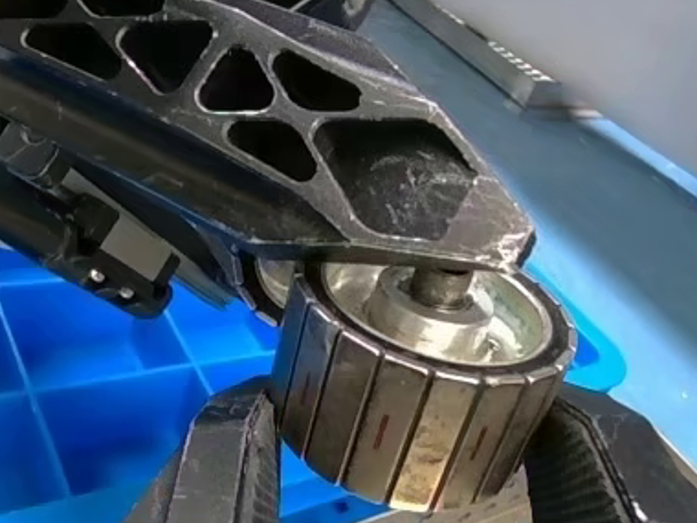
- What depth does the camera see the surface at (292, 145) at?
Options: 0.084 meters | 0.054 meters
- 0.084 meters
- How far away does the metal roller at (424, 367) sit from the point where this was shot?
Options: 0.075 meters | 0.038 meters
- 0.075 meters
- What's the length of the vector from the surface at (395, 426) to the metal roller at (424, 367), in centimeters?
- 0.8 centimeters.
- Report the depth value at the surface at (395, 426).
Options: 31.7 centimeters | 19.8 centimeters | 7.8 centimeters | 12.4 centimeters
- 7.8 centimeters
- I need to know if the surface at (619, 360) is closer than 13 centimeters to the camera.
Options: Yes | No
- No
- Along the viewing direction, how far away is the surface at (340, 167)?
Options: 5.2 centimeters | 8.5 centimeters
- 8.5 centimeters
